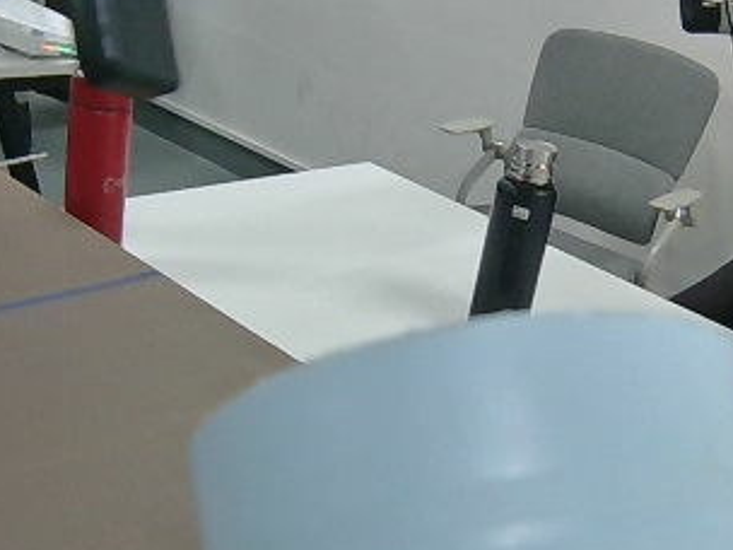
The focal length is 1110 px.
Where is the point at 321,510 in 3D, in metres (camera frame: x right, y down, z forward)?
(-0.004, 0.022, 0.105)

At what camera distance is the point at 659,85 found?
8.167ft

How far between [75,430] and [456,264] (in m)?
0.743

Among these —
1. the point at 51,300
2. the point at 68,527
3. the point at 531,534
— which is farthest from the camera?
the point at 51,300

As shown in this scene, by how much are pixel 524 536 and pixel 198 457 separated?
0.141 ft

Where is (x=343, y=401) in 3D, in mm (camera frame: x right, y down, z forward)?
(-2, 12, 106)

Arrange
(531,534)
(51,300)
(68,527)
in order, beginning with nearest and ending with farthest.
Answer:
1. (531,534)
2. (68,527)
3. (51,300)

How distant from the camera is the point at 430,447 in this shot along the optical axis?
0.332 feet

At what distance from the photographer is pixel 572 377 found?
10.4 cm

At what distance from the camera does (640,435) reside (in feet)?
0.341

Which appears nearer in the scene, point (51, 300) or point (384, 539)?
point (384, 539)

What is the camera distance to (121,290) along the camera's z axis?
40.55 inches

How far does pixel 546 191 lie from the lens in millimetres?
1237

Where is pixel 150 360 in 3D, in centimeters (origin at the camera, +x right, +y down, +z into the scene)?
(-17.4, 7.0, 91.7)

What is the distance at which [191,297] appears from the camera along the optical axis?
3.401ft

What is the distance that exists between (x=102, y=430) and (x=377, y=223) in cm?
79.5

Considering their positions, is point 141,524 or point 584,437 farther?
point 141,524

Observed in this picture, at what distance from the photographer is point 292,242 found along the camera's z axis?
4.744ft

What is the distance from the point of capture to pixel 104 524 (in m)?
0.717

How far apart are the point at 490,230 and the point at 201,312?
392mm

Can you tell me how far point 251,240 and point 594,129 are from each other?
137.2 cm

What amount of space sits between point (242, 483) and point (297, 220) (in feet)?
4.634
